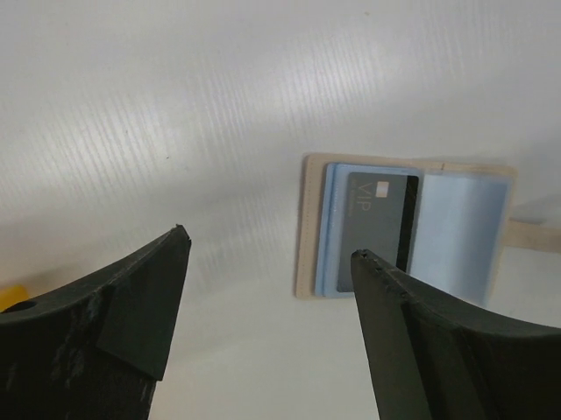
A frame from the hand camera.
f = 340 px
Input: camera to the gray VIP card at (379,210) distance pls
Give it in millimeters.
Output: 239
